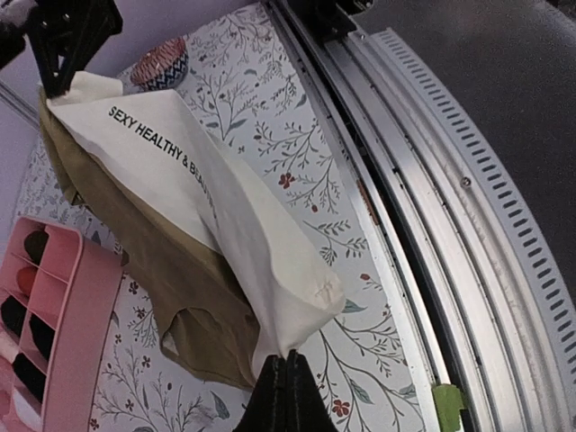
<question>Which sits in front relative to the camera, pixel (98, 67) or pixel (517, 267)? Use a full sentence.</question>
<answer>For pixel (98, 67) versus pixel (517, 267), closer to the camera is pixel (517, 267).</answer>
<question>Which is the far one, pixel (457, 205) or pixel (301, 18)? Use a full sentence.</question>
<answer>From the camera's viewpoint, the farther of pixel (457, 205) and pixel (301, 18) is pixel (301, 18).</answer>
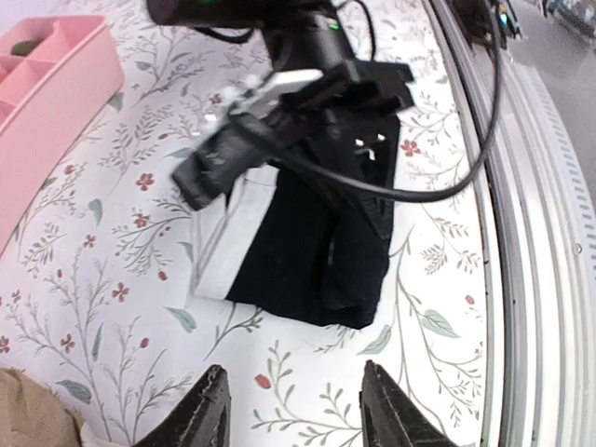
<question>Which sits in front relative to the camera, pixel (361, 240) or pixel (224, 421)? Use a full sentence.</question>
<answer>For pixel (361, 240) versus pixel (224, 421), closer to the camera is pixel (224, 421).</answer>
<question>Which is the far one, pixel (114, 414) or pixel (554, 297)? Use a full sentence.</question>
<answer>From the camera's viewpoint, the farther of pixel (114, 414) and pixel (554, 297) is pixel (554, 297).</answer>
